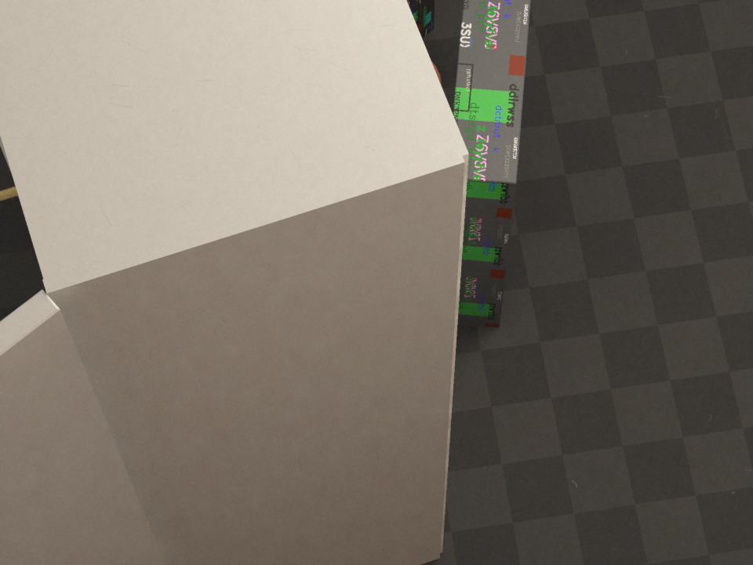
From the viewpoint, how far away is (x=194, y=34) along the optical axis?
39.20 inches

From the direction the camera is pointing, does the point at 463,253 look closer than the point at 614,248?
Yes

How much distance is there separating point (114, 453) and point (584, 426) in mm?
626

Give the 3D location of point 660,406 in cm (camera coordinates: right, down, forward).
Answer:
(23.9, 10.5, 167.0)

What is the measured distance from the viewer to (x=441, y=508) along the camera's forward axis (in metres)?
1.491

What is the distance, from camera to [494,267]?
62.40 inches

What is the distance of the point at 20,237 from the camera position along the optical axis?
174.0 cm

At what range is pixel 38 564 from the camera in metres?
1.176

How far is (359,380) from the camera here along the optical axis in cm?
118.7

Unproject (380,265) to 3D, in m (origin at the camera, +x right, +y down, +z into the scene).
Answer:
(0.002, -0.009, 1.043)

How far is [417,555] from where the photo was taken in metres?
1.589

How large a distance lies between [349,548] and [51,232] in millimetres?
613

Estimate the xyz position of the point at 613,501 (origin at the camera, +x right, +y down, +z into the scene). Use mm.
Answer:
(196, 181, 1638)

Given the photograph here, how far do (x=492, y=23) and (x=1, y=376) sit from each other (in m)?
0.656

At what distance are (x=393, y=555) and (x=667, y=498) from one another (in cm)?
24.0

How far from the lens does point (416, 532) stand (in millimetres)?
1528

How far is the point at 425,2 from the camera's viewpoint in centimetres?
176.0

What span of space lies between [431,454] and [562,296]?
38.3 cm

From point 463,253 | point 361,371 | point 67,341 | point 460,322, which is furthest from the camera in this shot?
point 460,322

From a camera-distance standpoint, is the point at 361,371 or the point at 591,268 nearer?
the point at 361,371

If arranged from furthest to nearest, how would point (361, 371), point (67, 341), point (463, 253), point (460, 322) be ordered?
point (460, 322), point (463, 253), point (361, 371), point (67, 341)

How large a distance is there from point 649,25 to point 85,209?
964mm

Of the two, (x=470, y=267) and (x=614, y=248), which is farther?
(x=614, y=248)
